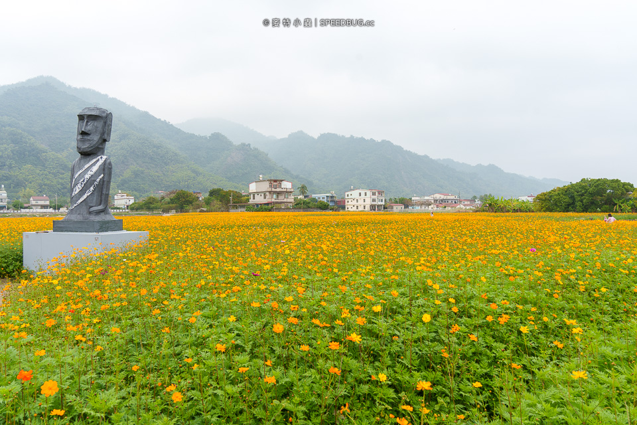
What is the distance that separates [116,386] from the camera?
90.6 inches

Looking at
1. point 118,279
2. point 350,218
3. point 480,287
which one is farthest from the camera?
point 350,218

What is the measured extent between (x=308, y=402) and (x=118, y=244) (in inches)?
323

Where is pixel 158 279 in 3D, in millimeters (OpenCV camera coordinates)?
(-2680, 1115, 4852)

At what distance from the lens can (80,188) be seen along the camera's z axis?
29.0ft

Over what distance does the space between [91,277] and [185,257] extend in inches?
64.2

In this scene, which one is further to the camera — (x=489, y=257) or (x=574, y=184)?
(x=574, y=184)

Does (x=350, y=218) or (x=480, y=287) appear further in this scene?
(x=350, y=218)

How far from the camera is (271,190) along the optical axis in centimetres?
6350

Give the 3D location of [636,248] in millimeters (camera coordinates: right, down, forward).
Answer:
(7152, 815, 6535)

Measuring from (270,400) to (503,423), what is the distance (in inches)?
67.5

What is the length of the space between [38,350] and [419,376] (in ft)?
11.6

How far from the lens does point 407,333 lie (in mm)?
2889

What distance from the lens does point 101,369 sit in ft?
8.68

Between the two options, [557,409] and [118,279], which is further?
[118,279]

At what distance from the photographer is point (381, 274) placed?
4.71 meters

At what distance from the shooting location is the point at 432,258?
530 cm

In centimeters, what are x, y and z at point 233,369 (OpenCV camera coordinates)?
(-71, 132, 245)

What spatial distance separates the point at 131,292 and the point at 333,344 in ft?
11.6

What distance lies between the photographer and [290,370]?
7.97ft

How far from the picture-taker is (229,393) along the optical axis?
211cm

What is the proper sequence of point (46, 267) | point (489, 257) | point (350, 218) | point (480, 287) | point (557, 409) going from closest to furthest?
point (557, 409)
point (480, 287)
point (489, 257)
point (46, 267)
point (350, 218)

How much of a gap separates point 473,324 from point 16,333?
15.5 feet
